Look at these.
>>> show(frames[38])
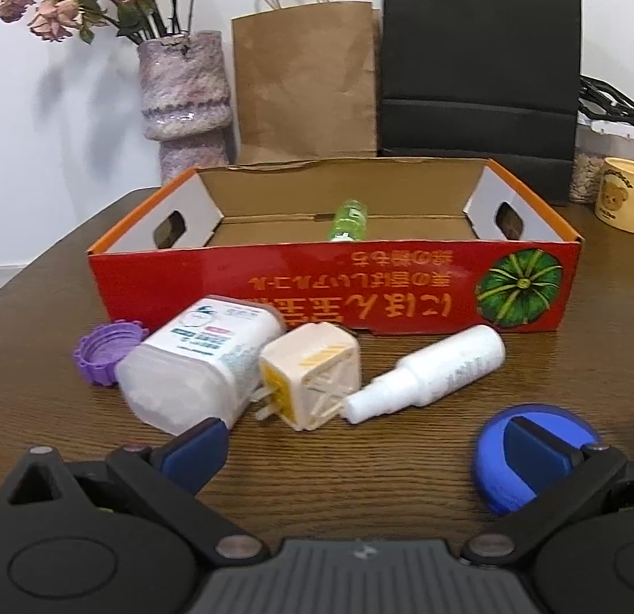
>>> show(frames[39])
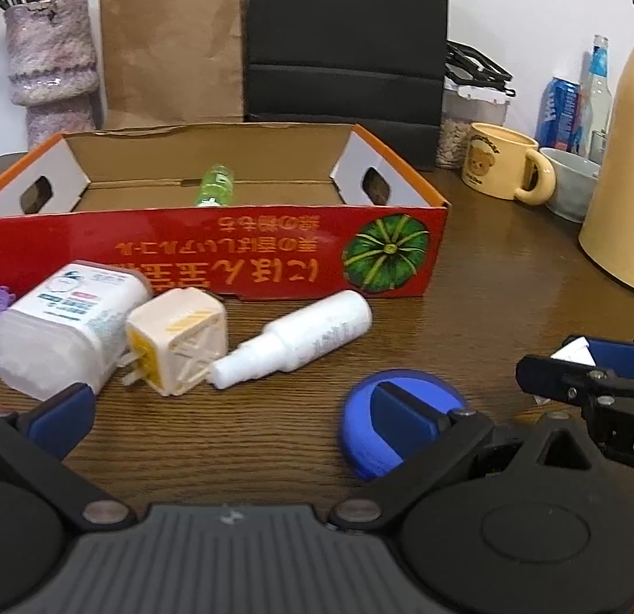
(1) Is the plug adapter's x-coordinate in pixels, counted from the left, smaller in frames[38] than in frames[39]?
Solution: no
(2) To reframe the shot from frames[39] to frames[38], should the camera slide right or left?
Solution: left
